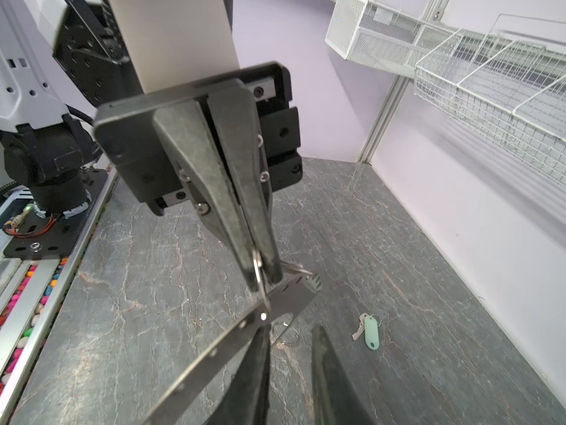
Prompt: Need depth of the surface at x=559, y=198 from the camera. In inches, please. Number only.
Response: 16

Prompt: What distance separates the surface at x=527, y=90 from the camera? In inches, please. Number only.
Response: 17

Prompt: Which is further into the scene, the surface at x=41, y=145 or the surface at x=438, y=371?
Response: surface at x=438, y=371

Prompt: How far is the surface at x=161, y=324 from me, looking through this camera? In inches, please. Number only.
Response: 13

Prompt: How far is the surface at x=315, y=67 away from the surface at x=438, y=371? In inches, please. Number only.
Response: 27

